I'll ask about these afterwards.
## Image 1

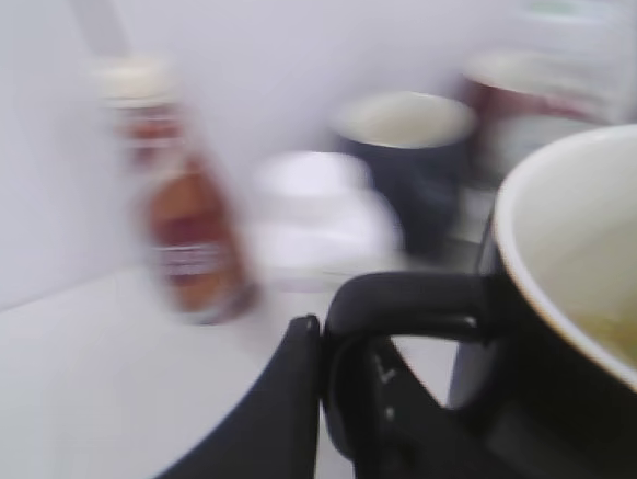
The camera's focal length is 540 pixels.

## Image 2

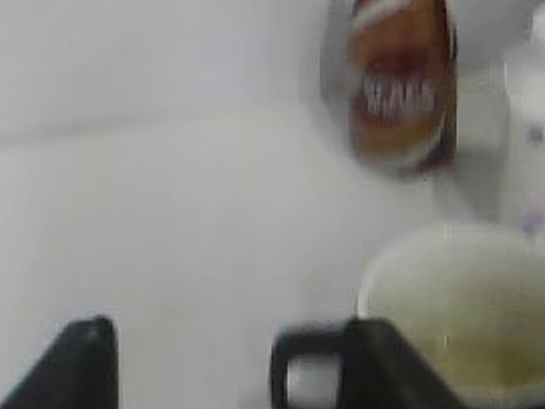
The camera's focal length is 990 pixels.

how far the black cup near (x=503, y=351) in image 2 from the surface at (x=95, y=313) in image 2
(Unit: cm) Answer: About 18.9 centimetres
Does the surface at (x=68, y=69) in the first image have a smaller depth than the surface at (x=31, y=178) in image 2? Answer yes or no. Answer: Yes
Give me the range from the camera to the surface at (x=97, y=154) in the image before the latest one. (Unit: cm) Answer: About 34.3 centimetres
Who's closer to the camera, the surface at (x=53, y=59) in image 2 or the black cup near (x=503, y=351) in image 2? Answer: The black cup near (x=503, y=351) in image 2
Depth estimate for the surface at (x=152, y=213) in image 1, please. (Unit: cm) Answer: About 29.5 centimetres
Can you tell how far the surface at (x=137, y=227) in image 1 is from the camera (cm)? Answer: About 38.2 centimetres
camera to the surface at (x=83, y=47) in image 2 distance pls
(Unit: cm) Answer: About 54.7 centimetres
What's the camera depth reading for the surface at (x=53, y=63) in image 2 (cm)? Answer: About 55.0 centimetres
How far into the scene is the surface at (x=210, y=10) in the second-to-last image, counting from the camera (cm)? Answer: About 32.8 centimetres
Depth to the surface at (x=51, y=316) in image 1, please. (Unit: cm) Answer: About 36.3 centimetres
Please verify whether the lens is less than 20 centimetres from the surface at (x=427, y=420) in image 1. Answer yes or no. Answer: Yes
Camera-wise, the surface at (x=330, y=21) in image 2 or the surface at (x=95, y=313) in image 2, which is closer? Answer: The surface at (x=95, y=313) in image 2
